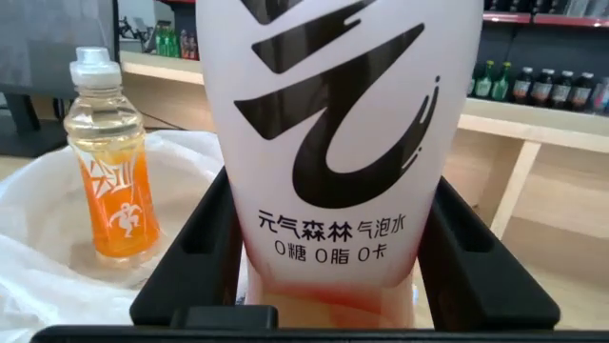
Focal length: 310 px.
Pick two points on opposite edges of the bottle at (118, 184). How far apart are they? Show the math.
True size ≈ 23.4 cm
Opposite edges: (84, 48), (138, 263)
Apparent size = sqrt((138 - 84)^2 + (263 - 48)^2) = 222 px
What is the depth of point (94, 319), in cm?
25.8
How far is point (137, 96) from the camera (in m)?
0.74
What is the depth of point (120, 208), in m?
0.33
